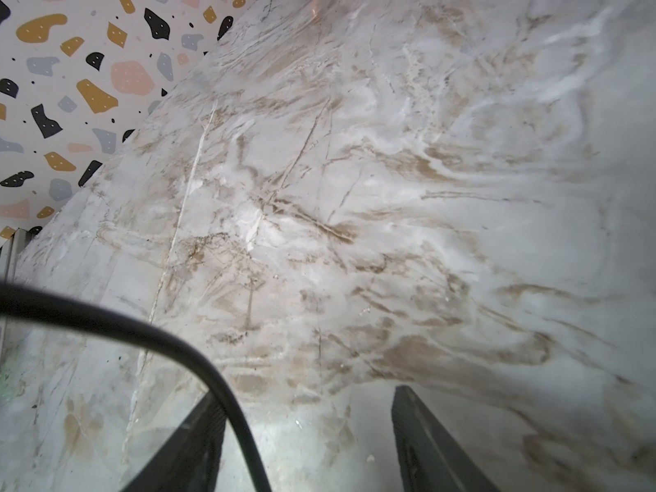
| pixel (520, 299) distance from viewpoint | 12.3 cm |
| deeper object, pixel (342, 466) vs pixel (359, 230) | pixel (359, 230) |
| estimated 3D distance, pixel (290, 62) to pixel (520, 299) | 29.8 cm |
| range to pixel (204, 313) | 18.9 cm |
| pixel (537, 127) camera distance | 15.4 cm |
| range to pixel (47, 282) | 31.1 cm |
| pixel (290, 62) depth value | 29.7 cm |
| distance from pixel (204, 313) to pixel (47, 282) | 28.1 cm |
